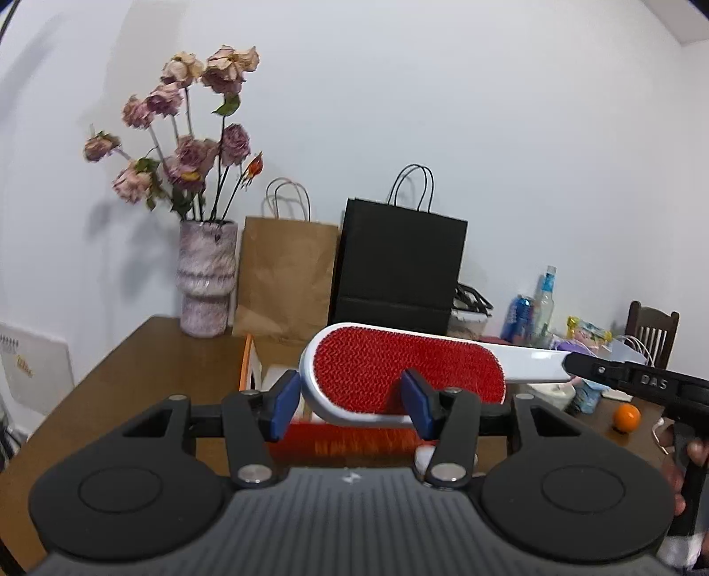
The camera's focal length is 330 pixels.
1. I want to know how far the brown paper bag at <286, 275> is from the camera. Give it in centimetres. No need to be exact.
Around 69 cm.
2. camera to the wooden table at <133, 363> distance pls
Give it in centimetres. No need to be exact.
Around 48 cm.
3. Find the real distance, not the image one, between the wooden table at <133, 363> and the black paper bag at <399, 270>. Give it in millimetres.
Around 547 mm.
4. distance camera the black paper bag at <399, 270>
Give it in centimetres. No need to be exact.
Around 68 cm.
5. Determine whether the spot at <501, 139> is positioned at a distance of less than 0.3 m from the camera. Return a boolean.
False
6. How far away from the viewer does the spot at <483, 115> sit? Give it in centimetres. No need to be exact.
Around 71 cm.
